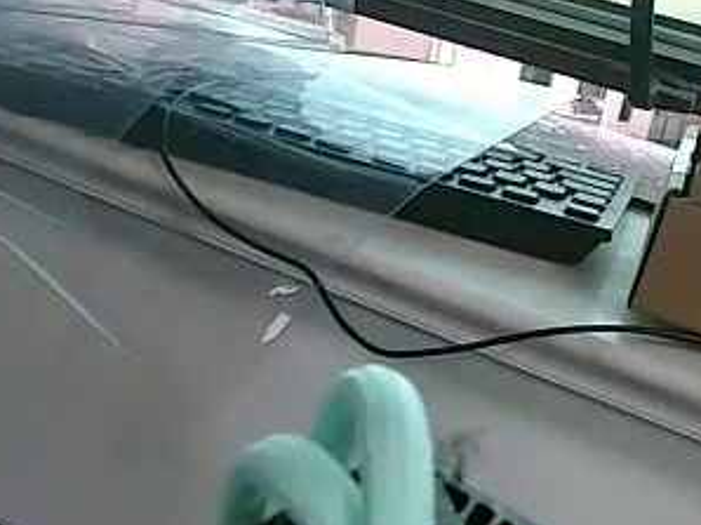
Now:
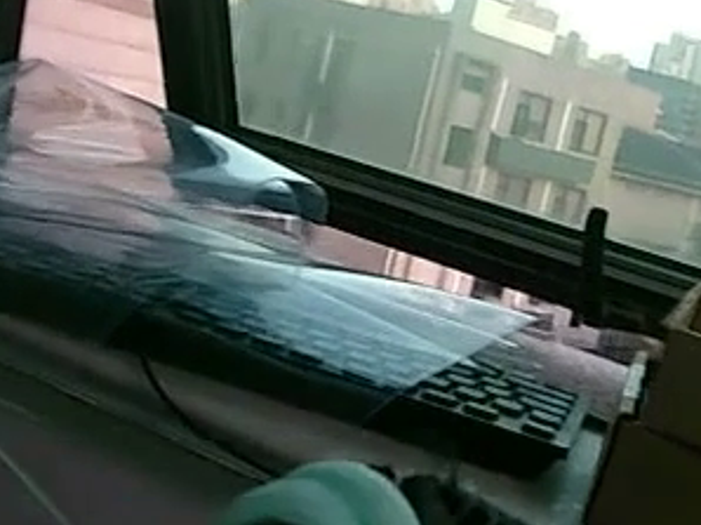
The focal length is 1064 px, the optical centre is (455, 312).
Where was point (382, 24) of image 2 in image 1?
out of view
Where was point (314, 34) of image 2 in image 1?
out of view
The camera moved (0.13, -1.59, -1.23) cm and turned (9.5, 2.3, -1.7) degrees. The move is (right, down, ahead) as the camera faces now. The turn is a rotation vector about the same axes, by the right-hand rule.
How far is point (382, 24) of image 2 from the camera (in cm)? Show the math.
Match in image 1: out of view, so can't triangulate
Estimated depth ≈ 85.5 cm
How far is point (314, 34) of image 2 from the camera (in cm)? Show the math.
Match in image 1: out of view, so can't triangulate
Estimated depth ≈ 87.3 cm
